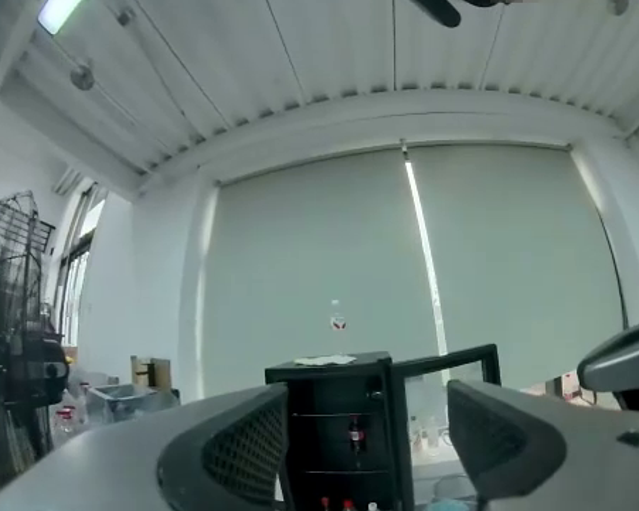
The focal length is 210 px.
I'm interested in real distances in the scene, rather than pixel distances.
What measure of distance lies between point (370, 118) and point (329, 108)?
1.242ft

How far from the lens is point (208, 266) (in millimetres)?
1911

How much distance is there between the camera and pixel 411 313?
1241 millimetres

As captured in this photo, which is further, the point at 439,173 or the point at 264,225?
the point at 264,225

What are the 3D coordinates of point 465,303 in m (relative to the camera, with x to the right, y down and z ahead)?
(0.936, 0.309, 1.148)

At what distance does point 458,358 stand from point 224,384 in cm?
167.3

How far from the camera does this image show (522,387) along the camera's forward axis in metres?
0.84

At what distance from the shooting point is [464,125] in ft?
4.74

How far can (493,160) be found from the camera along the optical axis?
1389mm

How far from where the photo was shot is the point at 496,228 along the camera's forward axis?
1.22m

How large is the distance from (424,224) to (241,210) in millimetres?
1608

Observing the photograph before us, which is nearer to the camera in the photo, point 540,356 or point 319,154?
point 540,356

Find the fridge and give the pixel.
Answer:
(345, 479)

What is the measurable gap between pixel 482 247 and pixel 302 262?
1.32 meters

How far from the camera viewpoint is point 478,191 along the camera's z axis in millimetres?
1354

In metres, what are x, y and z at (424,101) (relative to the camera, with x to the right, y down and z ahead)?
(0.815, -1.355, 1.479)

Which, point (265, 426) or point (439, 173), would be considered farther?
point (439, 173)

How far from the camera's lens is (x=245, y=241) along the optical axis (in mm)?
1864
